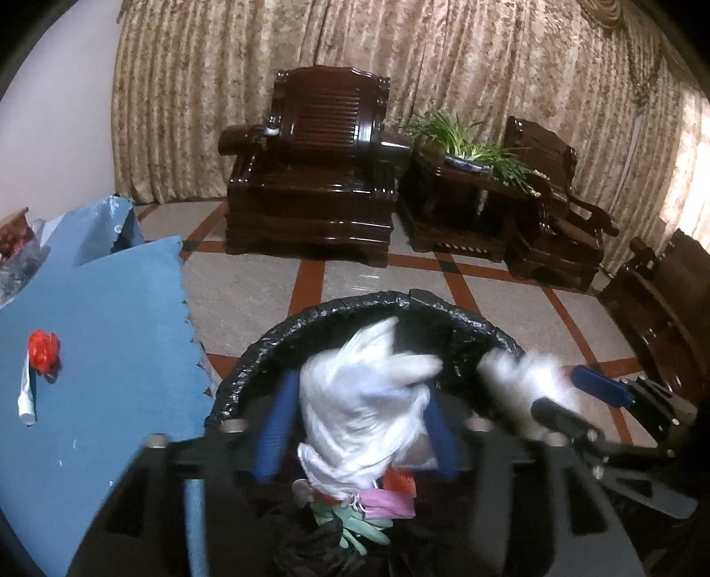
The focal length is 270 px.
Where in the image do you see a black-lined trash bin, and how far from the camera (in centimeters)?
(448, 310), 30.3 centimeters

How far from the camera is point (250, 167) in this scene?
1067mm

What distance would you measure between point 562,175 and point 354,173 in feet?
5.470

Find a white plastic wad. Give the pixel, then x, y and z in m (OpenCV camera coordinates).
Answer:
(364, 408), at (0.004, 0.043, 0.103)

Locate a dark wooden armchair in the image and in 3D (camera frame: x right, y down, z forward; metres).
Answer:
(310, 164), at (-0.270, -0.838, 1.488)

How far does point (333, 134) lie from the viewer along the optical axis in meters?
1.411

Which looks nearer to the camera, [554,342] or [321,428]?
[321,428]

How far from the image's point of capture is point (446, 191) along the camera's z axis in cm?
129.6

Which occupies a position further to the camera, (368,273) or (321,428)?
(368,273)

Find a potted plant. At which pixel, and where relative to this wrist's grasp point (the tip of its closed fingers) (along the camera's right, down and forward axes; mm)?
[466, 136], offset (684, -1048, 1216)

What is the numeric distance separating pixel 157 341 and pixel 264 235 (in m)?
1.025

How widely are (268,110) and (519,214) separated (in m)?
1.752

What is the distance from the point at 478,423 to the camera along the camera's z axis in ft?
0.254

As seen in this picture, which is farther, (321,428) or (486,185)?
(486,185)

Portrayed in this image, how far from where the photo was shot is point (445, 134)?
1247mm

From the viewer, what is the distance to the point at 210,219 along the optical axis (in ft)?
5.074

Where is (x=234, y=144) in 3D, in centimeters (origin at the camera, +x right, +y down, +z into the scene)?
(-51.6, -67.3, 94.2)

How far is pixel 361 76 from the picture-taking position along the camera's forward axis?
122.8cm

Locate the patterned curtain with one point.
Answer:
(443, 57)

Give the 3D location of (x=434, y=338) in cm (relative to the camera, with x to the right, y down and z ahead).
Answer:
(9.3, 4.3, 30.7)

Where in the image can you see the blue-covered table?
[98,319]

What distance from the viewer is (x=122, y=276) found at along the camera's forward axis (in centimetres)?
31.4
